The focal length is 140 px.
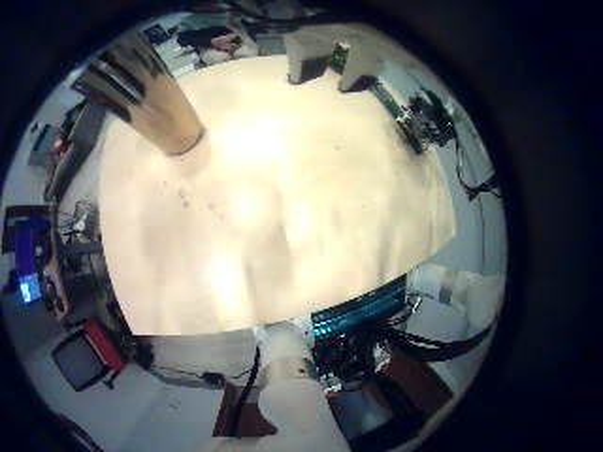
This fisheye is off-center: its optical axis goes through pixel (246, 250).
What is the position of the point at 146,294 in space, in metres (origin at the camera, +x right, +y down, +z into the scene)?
(-0.244, 0.105, 0.280)

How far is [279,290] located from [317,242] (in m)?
0.11

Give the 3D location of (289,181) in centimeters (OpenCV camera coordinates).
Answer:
(7.3, -12.5, 23.4)

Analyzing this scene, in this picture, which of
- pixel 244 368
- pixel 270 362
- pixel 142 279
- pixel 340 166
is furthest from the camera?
pixel 244 368

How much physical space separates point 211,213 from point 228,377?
151.1 centimetres

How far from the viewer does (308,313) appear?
0.829 feet

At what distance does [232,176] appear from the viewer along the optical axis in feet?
0.79

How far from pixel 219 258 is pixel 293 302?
0.16 meters

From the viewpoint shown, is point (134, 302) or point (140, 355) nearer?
point (134, 302)

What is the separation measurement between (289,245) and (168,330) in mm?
337

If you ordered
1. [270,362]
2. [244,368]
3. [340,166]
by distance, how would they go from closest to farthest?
[270,362]
[340,166]
[244,368]

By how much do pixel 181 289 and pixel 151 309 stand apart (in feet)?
0.38

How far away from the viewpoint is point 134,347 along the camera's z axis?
1089 mm

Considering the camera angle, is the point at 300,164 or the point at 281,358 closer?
the point at 281,358

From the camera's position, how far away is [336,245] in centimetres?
23.7

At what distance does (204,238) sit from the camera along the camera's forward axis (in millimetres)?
256

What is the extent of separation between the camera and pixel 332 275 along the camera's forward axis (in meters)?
0.24

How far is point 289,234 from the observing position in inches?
9.56

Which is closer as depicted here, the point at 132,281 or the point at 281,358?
the point at 281,358

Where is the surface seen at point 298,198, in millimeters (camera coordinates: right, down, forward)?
(89, -93, 235)

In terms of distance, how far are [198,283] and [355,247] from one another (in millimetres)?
314

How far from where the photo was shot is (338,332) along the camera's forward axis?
0.31m

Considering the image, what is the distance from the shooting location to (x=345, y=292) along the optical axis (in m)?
0.24
